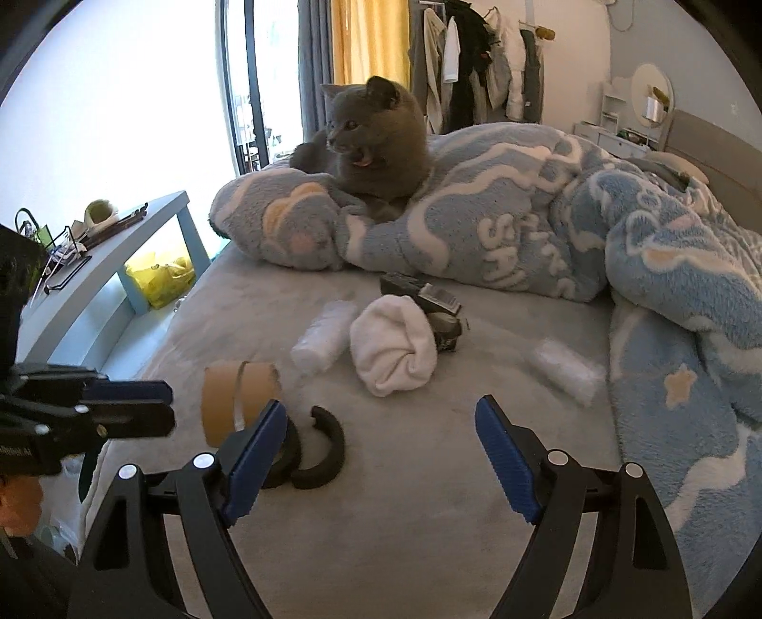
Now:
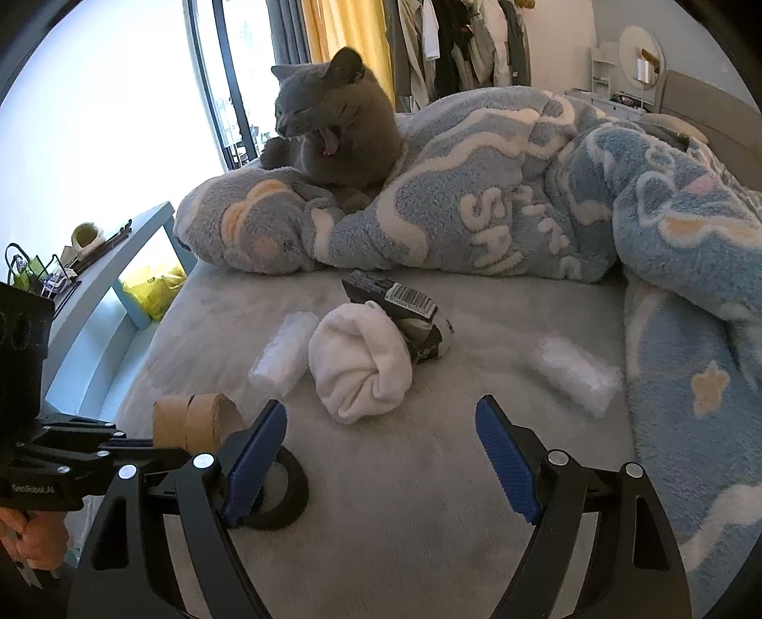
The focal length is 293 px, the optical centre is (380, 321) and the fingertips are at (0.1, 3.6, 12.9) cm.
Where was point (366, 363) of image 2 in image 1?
[404, 344]
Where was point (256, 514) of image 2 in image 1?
[296, 471]
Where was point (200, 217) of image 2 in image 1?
[243, 207]
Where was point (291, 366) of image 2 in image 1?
[334, 344]
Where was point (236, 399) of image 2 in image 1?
[279, 372]
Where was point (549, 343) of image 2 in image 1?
[547, 343]
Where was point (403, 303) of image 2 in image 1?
[434, 299]
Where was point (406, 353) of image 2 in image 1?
[433, 341]
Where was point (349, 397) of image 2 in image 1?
[386, 372]
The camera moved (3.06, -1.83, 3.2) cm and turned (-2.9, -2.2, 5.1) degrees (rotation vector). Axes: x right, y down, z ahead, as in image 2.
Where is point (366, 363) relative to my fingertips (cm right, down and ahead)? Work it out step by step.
Match in image 1: (404, 344)
Lens distortion: small
Corrected for the turn = (404, 344) rotated by (2.9, 2.2, -5.1) degrees = (417, 326)
Disparity in x = 417 − 366 = 51 px
Pixels from centre = 417 − 380 = 37 px
Depth = (focal length × move right − pixels from centre × move ahead) ÷ disparity = (293 × 3.06 − 37 × 3.2) ÷ 51 = (896.58 − 118.4) ÷ 51 = 778.18 ÷ 51 = 15.3 cm
Right of the camera = (x − centre x) × depth ÷ focal length = (366 − 380) × 15.3 ÷ 293 = -0.7 cm
Down from the camera = (y − centre y) × depth ÷ focal length = (363 − 321) × 15.3 ÷ 293 = 2.2 cm
Offset = (right, down, depth) − fingertips = (-0.7, 2.2, 15.3) − (0.1, 3.6, 12.9) = (-0.8, -1.4, 2.4) cm
Between the fingers? no
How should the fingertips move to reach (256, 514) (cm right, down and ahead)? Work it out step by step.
Match in image 1: (296, 471)
Lens distortion: too large to triangulate
Depth ≈ 11.4 cm
Right of the camera ≈ -6.2 cm
Down from the camera ≈ 9.7 cm
Offset = (right, down, depth) − fingertips = (-6.2, 9.7, 11.4) − (0.1, 3.6, 12.9) = (-6.3, 6.1, -1.5) cm
Between the fingers? no
